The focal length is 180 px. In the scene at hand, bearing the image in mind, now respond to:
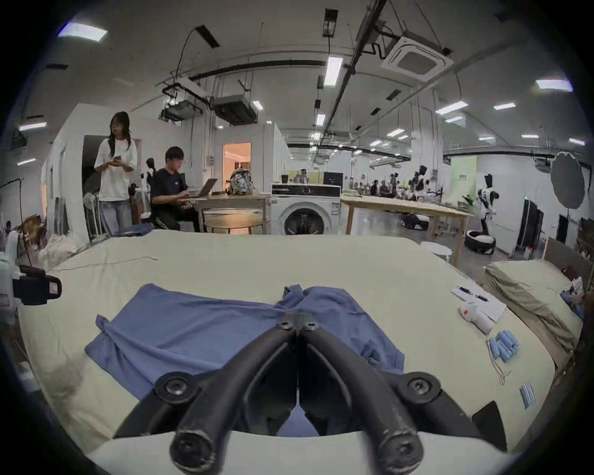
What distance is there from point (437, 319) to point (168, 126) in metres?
7.088

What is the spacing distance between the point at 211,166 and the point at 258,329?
22.637ft

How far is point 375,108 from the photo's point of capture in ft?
21.532

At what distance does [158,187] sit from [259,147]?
519.5 centimetres

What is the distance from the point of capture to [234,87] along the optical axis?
503.6 cm

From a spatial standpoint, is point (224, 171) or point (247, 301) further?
point (224, 171)

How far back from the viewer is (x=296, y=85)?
211.80 inches

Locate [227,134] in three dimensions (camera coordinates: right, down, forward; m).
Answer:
(-2.639, -3.888, 5.609)

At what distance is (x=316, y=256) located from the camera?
2.385ft

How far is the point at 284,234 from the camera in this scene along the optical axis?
1574 mm

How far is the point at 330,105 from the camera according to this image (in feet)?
21.832

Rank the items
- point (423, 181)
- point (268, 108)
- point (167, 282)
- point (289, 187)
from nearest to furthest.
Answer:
point (167, 282), point (289, 187), point (423, 181), point (268, 108)

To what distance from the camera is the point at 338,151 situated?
739.3cm

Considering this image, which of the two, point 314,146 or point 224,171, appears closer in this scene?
point 224,171

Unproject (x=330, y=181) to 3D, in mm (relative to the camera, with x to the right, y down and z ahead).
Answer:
(1519, -2552, 7682)

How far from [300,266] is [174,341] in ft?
1.553

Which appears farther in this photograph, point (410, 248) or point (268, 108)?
point (268, 108)

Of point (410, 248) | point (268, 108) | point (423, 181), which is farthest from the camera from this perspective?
point (268, 108)

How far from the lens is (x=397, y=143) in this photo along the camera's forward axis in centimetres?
668.7

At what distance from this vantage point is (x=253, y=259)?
0.682 metres

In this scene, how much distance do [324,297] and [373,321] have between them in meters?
0.131

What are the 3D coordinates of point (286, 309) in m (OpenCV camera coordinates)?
(-0.025, 0.166, 0.383)

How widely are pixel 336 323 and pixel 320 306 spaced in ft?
0.173
